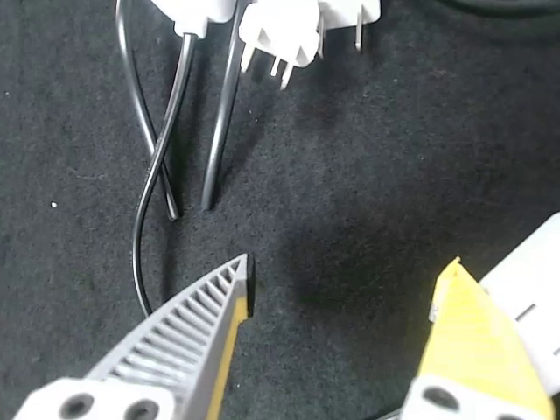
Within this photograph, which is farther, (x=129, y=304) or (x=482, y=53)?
(x=129, y=304)

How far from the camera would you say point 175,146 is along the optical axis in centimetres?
15.8

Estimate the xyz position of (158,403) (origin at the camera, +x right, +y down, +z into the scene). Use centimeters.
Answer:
(-1.9, 3.4, 6.9)

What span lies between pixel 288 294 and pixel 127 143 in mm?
89

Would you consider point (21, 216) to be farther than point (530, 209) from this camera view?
Yes

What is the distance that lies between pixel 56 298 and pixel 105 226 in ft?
0.126

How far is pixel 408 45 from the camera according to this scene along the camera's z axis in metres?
0.136

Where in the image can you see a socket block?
[534, 263]

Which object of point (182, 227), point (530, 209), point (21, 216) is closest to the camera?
point (530, 209)

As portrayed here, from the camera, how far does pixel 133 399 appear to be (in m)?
0.069

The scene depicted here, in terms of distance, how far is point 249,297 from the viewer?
115 millimetres

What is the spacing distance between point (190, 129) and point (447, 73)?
0.094 meters

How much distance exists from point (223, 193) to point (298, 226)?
3.2 centimetres

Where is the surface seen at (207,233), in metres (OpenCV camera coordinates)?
(-0.024, 0.011, 0.152)

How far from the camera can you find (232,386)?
147 millimetres

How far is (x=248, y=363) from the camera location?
0.477ft

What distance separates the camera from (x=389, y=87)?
0.449ft

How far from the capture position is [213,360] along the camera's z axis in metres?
0.087
